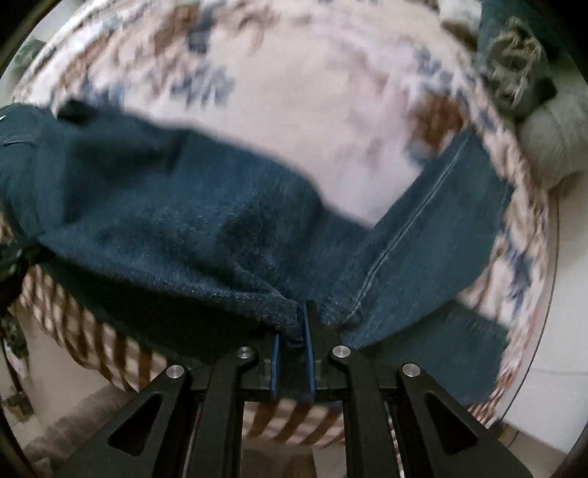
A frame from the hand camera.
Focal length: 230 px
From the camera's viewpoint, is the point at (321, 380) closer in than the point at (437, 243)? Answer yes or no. Yes.
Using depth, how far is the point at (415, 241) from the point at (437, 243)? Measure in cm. Around 1.9cm, point to point.
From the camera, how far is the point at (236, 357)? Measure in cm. Approximately 6.5cm.
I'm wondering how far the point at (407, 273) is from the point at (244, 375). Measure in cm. ~10.4cm
